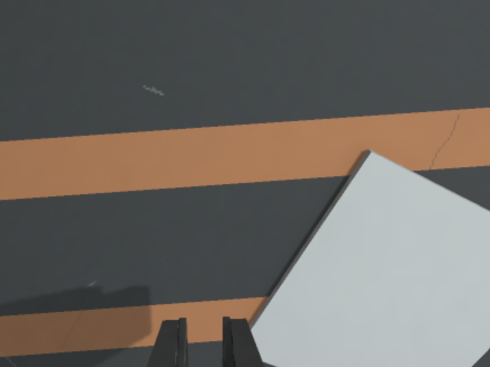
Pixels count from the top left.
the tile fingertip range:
0.059m
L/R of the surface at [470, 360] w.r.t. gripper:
right
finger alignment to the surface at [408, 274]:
0.056m right, 0.001m up
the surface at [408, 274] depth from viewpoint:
0.131m
